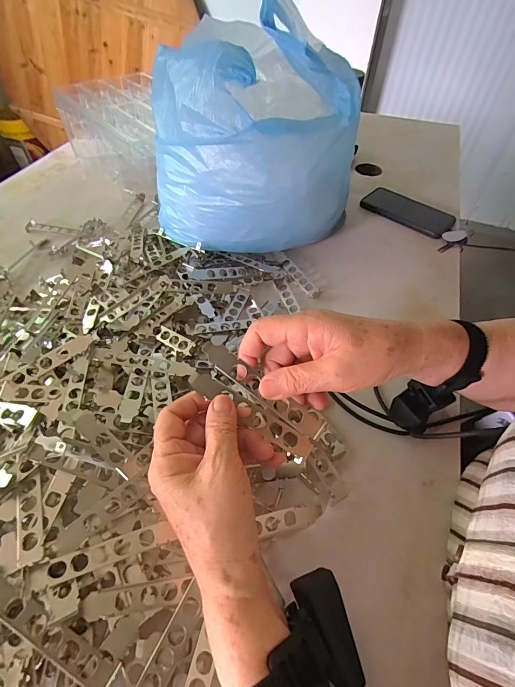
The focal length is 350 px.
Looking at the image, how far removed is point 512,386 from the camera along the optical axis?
327 millimetres

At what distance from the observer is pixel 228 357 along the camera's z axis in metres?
0.292

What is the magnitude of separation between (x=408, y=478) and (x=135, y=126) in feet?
2.382

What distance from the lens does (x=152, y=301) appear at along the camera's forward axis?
0.465 metres

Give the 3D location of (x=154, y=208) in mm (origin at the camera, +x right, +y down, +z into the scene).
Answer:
(-186, -243, 624)

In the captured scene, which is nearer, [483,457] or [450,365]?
[450,365]

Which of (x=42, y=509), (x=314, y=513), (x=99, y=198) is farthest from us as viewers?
(x=99, y=198)

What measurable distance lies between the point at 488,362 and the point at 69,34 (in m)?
2.154

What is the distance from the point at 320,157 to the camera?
0.421m

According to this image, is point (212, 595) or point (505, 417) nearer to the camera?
point (212, 595)

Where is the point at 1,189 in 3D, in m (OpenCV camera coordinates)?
(-0.508, -0.306, 0.685)

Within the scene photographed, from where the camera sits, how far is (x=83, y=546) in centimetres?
27.6

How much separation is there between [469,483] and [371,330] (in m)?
0.190

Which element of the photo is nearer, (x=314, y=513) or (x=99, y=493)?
(x=99, y=493)

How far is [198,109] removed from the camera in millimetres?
386

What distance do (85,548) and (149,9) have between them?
1.995 metres

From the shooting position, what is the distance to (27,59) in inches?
64.02

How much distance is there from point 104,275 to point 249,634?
17.43 inches

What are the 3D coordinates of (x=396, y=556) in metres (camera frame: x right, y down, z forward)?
(0.127, 0.194, 0.315)

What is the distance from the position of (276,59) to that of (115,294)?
43.3 cm

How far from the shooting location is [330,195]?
0.493 metres

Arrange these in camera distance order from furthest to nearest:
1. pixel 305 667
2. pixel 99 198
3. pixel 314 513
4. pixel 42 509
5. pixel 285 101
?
pixel 99 198 → pixel 285 101 → pixel 314 513 → pixel 42 509 → pixel 305 667

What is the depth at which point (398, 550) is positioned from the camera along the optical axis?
319 mm
